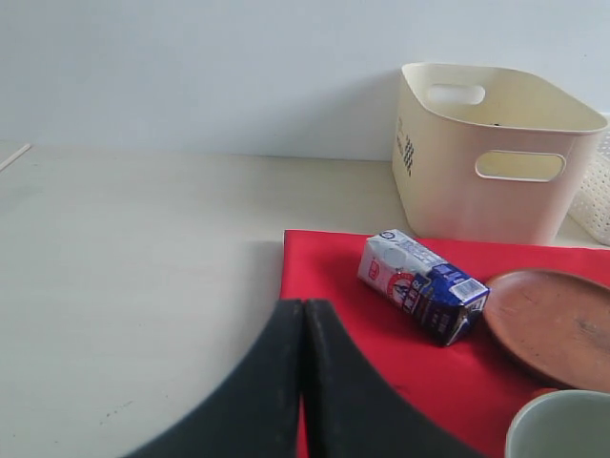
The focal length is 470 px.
What distance separates the tabletop at (125, 287) from the camera (mm)? Approx. 436 mm
Between the small carton at (421, 287) and the spot at (183, 401), how far is it (mm)? Approx. 197 mm
Please report the distance between the lens and the small carton at (421, 287). [mm] Approx. 372 mm
how far away is the spot at (183, 401) from the camera in this shot
[mm] Approx. 336 mm
Estimate the camera's range to the spot at (303, 278). [mm] Approx. 436 mm
